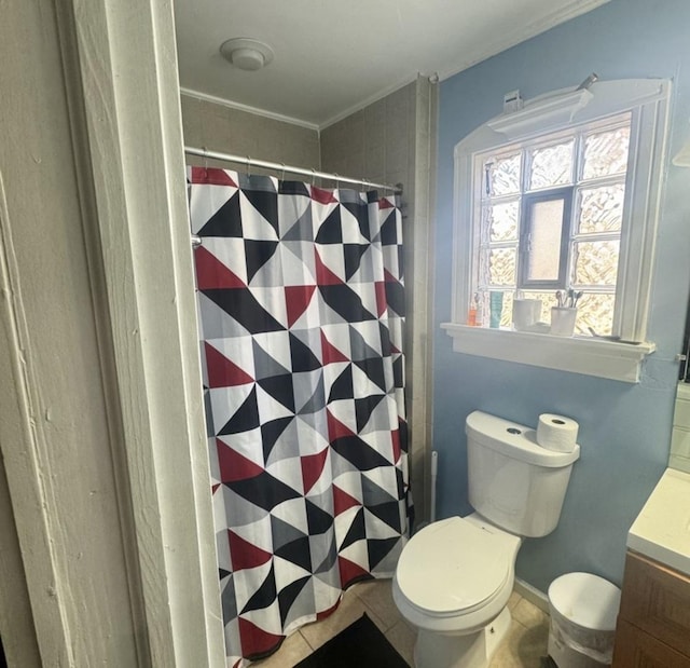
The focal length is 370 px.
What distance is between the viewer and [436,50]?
1.50 metres

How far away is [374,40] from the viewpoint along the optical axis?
1.43m

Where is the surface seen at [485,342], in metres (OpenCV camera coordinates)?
(0.63, 0.04, 1.65)

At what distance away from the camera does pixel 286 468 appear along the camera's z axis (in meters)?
1.48

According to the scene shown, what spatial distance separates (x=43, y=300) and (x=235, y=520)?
1299mm

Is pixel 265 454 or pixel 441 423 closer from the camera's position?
pixel 265 454

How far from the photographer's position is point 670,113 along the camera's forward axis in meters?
1.14

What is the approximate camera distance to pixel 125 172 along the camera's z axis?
12.7 inches

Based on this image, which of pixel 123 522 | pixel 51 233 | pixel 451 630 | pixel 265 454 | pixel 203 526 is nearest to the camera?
pixel 51 233

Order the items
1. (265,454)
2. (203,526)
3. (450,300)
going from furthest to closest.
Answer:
(450,300)
(265,454)
(203,526)

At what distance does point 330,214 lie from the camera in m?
1.54

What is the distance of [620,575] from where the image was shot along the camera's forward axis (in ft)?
4.50

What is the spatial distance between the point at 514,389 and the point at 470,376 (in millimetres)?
211

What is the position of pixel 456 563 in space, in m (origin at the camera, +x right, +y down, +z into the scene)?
(0.40, 0.82, 1.32)

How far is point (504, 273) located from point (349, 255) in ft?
2.30

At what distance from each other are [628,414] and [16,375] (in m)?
1.63

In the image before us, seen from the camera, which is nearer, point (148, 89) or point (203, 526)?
point (148, 89)

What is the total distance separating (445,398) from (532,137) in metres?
1.20

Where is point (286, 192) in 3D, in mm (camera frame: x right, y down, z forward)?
(-224, -538, 1407)

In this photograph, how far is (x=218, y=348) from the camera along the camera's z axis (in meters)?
1.27

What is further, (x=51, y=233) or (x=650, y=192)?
(x=650, y=192)

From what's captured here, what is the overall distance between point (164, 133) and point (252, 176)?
1.06 m

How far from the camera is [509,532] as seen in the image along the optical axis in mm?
1512
